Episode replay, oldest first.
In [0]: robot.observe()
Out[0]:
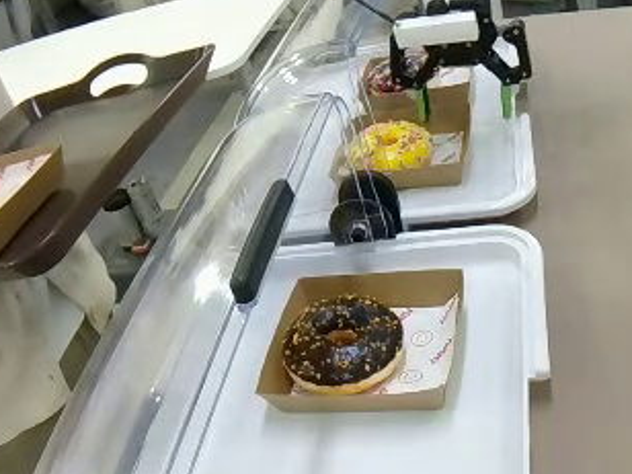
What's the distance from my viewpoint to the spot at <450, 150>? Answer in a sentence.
The distance between the lens and the spot at <450, 150> is 78.7 cm.

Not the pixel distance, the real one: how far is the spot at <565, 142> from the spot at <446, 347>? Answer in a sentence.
The actual distance between the spot at <565, 142> and the spot at <446, 347> is close to 33.3 cm.

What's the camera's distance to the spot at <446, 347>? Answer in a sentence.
Measured from the camera, the spot at <446, 347> is 54.4 cm away.

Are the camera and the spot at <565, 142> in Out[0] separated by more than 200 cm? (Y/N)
N.

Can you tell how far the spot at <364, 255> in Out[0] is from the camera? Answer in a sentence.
Seen from the camera, the spot at <364, 255> in Out[0] lies at a depth of 64.3 cm.

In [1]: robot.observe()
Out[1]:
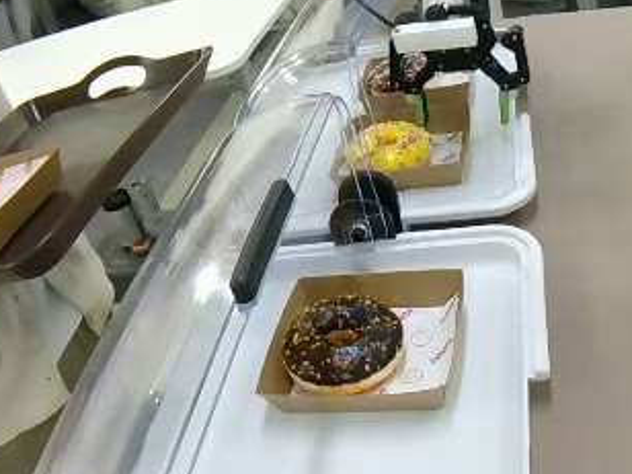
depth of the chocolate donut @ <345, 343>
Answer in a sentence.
The camera depth at the chocolate donut @ <345, 343> is 55.4 cm.

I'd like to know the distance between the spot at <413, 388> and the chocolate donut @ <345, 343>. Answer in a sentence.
The distance of the spot at <413, 388> from the chocolate donut @ <345, 343> is about 6.4 cm.

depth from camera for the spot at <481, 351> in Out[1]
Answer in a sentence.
The range from the camera to the spot at <481, 351> in Out[1] is 54.2 cm.

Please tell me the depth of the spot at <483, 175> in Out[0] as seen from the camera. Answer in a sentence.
The z-distance from the camera to the spot at <483, 175> in Out[0] is 73.3 cm.

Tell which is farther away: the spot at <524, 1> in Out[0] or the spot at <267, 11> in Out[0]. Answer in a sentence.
Of the pair the spot at <524, 1> in Out[0] and the spot at <267, 11> in Out[0], the one farther out is the spot at <524, 1> in Out[0].

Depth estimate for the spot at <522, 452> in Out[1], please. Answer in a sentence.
The z-distance from the camera to the spot at <522, 452> in Out[1] is 44.6 cm.

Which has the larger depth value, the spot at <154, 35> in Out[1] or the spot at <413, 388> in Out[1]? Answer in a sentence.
Given the spot at <154, 35> in Out[1] and the spot at <413, 388> in Out[1], the farther one from the lens is the spot at <154, 35> in Out[1].

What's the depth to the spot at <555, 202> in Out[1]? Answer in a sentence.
The spot at <555, 202> in Out[1] is at a depth of 67.9 cm.

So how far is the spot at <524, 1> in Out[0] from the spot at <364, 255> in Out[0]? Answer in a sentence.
The actual distance between the spot at <524, 1> in Out[0] and the spot at <364, 255> in Out[0] is close to 243.7 cm.

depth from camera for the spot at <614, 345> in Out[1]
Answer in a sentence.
The spot at <614, 345> in Out[1] appears at a camera distance of 51.6 cm.

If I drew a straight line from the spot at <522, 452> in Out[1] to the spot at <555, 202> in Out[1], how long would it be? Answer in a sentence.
Measured point to point, the spot at <522, 452> in Out[1] and the spot at <555, 202> in Out[1] are 30.5 cm apart.

